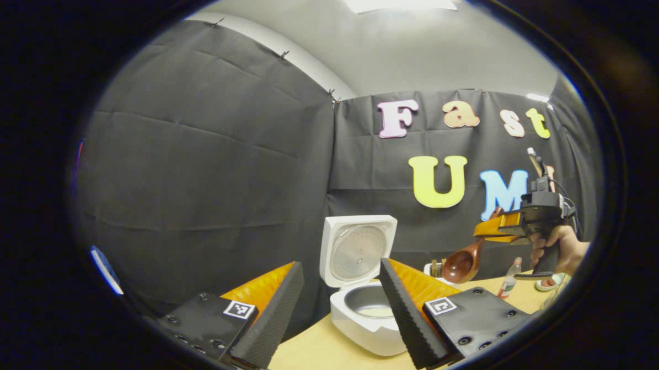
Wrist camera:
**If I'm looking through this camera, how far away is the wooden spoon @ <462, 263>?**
about 279 millimetres

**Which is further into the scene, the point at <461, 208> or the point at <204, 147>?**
the point at <461, 208>

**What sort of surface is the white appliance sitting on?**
A light yellowish tabletop

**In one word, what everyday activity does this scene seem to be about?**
Cooking

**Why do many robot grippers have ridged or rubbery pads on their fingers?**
They add friction so that held objects are less likely to slip.

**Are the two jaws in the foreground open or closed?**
The jaws are open, with a wide gap between them.

